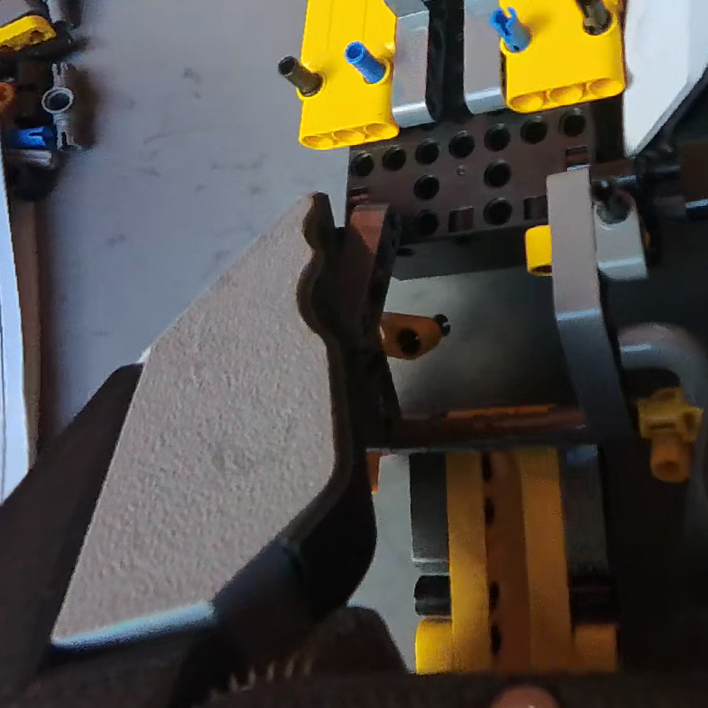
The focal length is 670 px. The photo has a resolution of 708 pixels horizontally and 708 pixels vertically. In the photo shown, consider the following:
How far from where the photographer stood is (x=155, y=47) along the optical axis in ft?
0.630

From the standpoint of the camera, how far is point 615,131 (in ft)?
0.400

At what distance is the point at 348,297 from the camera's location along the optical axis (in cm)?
12.8

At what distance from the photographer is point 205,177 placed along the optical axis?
18.2 centimetres

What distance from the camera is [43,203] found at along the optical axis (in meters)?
0.189

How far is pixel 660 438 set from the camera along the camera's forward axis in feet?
0.380

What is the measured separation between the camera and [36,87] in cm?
18.8

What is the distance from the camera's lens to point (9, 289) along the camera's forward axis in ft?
0.585
